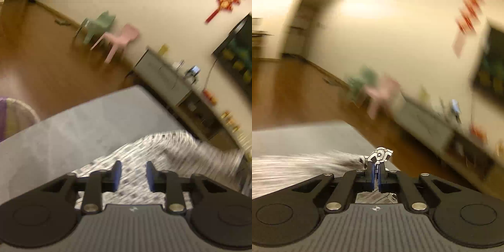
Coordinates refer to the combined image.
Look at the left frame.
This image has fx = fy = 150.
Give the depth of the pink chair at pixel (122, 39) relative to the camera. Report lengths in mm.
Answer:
1857 mm.
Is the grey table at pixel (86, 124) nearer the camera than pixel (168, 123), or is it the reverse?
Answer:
It's the grey table at pixel (86, 124).
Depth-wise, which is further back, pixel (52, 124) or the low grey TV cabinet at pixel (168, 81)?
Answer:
The low grey TV cabinet at pixel (168, 81), I'd say.
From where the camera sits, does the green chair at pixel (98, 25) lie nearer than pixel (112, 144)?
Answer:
nope
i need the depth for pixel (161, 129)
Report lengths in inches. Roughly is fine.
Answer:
I'd estimate 16 in.
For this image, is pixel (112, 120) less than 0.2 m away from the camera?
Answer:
nope
